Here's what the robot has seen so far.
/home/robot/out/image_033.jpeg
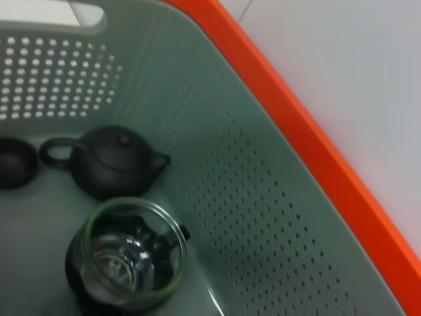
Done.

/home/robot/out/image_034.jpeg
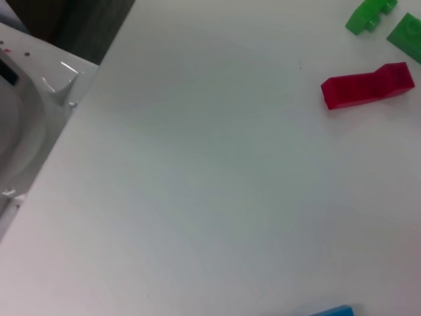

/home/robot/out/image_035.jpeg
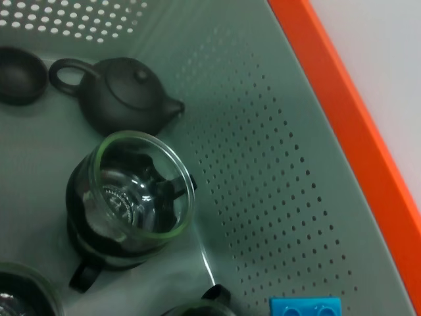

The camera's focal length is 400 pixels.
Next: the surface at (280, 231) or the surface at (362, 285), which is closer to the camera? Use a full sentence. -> For the surface at (280, 231) versus the surface at (362, 285), closer to the camera is the surface at (362, 285).
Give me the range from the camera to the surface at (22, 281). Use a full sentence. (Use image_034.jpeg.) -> The camera is separated from the surface at (22, 281) by 0.203 m.
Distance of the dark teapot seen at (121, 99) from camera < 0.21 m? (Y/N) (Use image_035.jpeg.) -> N
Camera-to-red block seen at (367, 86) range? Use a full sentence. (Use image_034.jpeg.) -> From where the picture was taken, the red block seen at (367, 86) is about 0.220 m away.
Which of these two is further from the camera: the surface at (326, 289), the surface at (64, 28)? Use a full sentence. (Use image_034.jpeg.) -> Looking at the surface at (326, 289) and the surface at (64, 28), the one further back is the surface at (64, 28).
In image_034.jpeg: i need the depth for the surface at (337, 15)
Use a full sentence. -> The depth of the surface at (337, 15) is 0.239 m.
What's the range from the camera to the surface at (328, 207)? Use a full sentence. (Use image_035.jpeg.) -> The distance from the camera to the surface at (328, 207) is 0.273 m.
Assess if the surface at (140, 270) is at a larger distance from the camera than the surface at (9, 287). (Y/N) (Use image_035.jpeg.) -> Y
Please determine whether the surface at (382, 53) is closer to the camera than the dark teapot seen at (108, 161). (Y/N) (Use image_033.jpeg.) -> Y
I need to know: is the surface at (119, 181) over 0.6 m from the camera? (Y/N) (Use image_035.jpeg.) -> N
